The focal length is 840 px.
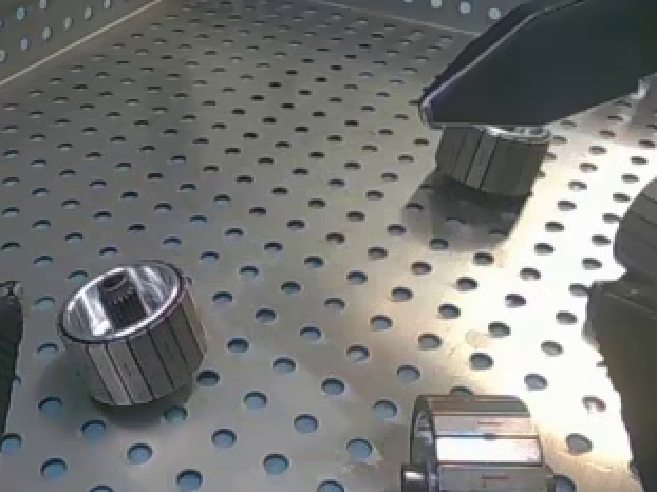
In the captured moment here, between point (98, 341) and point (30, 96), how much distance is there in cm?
19.4

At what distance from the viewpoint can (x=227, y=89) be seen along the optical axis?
364 mm

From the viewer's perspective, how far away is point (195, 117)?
1.119 feet

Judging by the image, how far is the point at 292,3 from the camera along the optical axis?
0.448 metres

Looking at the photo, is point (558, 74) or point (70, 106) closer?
point (558, 74)

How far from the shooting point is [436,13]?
424 mm

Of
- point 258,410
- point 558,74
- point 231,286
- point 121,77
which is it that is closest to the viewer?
point 558,74

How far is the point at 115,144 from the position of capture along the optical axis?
1.061 feet

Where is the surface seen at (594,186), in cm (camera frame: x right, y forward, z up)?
(9.4, 31.4, 2.1)

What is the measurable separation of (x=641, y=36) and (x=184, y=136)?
0.187 meters

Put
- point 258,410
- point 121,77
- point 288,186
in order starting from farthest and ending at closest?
point 121,77, point 288,186, point 258,410

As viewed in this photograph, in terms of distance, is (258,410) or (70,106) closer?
(258,410)

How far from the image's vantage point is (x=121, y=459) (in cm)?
20.3

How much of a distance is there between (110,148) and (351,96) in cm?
10.6

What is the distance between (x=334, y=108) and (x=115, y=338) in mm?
179

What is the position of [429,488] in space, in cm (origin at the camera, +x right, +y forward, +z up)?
(2.0, 17.5, -5.0)

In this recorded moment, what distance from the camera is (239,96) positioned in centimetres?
35.6

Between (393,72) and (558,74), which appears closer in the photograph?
(558,74)

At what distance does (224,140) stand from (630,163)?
0.497 ft

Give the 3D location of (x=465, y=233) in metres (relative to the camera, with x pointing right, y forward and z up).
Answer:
(0.045, 0.286, 0.004)

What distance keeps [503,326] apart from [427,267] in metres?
0.032

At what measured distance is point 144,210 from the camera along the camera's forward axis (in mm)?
286

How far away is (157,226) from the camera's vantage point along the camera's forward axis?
0.278 meters
